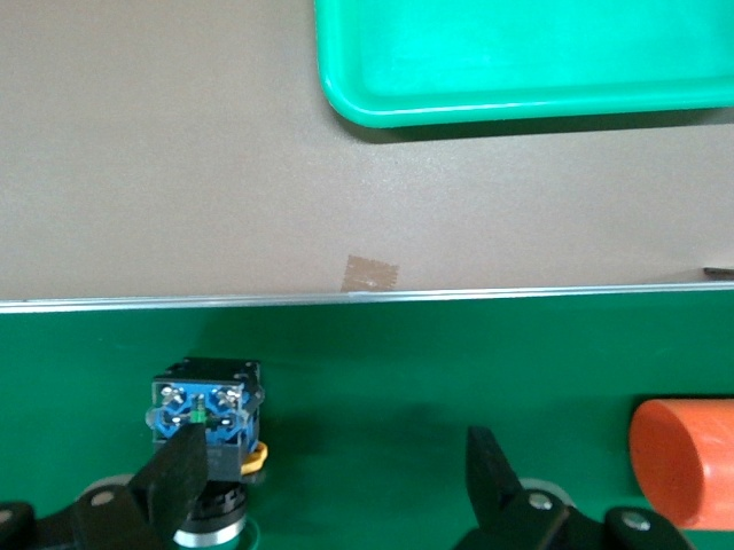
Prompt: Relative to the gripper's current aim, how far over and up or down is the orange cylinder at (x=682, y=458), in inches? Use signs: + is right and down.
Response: (4.9, 0.3)

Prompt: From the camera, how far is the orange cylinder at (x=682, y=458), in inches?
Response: 6.3

